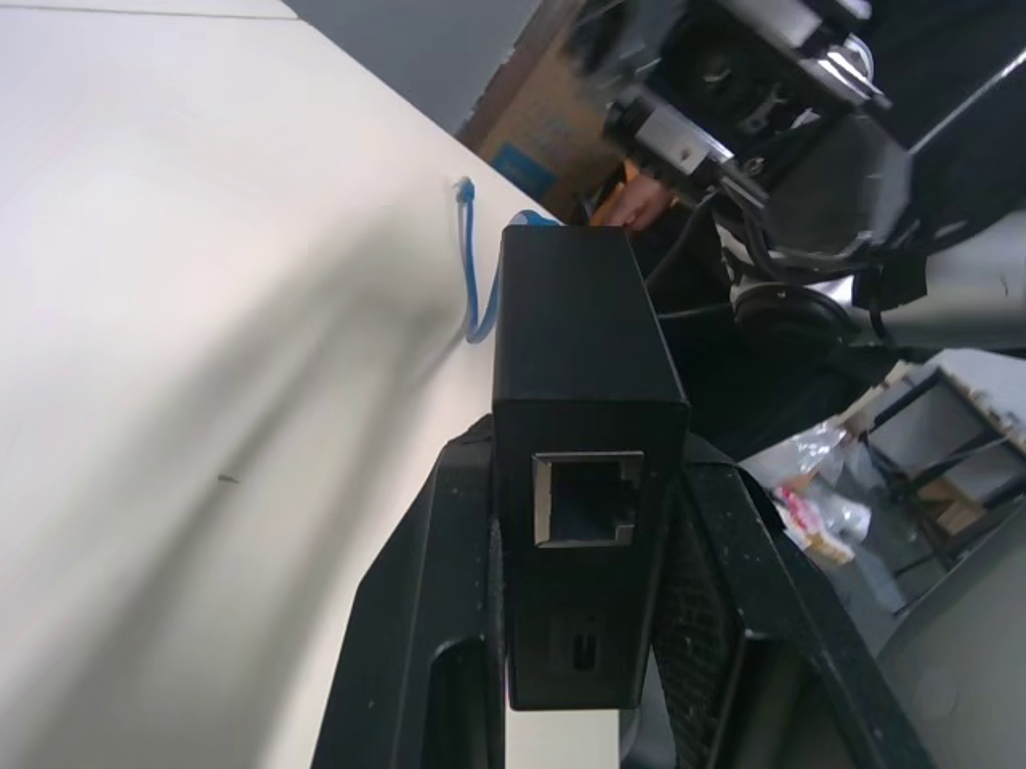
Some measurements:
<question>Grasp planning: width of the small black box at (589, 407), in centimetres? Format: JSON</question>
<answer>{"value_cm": 2.1}</answer>
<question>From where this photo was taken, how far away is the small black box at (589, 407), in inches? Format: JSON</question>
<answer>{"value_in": 2.7}</answer>
